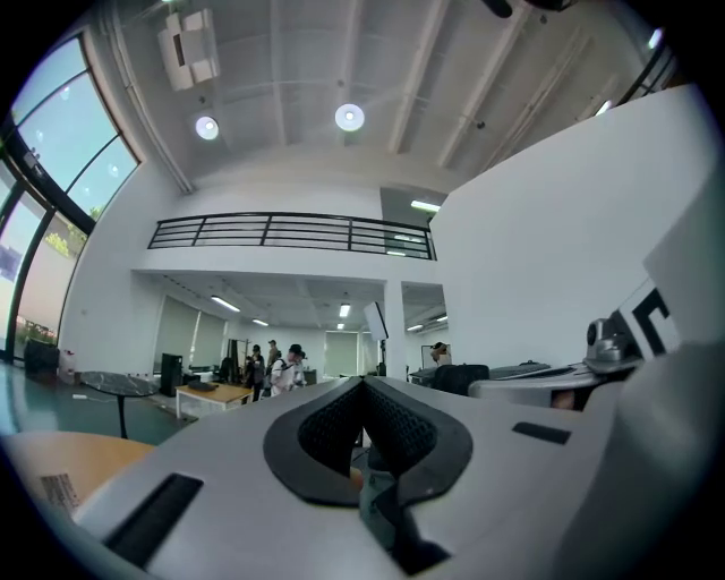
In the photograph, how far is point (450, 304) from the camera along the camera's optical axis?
235.3 centimetres

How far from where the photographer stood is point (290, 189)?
2975mm

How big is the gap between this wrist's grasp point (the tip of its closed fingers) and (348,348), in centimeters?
660.1

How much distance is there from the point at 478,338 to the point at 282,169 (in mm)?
4648

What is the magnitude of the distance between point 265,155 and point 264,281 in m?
3.054

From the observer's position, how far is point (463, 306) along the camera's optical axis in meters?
2.078

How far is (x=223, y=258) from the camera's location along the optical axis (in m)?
2.140

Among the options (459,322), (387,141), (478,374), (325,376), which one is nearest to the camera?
(478,374)

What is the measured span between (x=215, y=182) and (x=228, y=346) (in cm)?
534.0

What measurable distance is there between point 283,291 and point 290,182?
2.277 metres

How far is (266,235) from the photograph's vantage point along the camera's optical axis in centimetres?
257.5

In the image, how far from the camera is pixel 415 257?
8.479 feet

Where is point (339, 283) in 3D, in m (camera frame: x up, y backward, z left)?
(0.232, -3.122, 0.370)

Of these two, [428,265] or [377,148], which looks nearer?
[428,265]

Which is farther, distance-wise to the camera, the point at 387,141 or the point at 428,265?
the point at 387,141

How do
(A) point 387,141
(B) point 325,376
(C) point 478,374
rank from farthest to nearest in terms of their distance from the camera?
(B) point 325,376
(A) point 387,141
(C) point 478,374

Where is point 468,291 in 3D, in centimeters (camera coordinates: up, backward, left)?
(6.1, -200.9, -141.7)

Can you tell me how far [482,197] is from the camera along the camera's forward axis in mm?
1688

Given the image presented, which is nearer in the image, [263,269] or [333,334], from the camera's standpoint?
[263,269]

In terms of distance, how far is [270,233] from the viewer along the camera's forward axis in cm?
260.8

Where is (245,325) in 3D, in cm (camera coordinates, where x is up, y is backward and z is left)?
(-109.9, -570.1, 427.8)

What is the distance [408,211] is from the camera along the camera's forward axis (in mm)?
4363

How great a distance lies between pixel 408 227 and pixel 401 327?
1.875 meters

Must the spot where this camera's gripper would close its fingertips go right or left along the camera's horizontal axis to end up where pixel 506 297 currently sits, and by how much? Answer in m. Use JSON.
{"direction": "right", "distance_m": 1.520}

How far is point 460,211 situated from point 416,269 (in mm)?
1076

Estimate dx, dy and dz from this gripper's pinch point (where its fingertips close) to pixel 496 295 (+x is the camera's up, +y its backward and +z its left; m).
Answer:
(0.068, -1.476, -1.497)

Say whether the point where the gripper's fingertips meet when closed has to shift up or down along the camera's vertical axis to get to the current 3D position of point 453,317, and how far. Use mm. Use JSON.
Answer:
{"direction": "down", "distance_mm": 252}
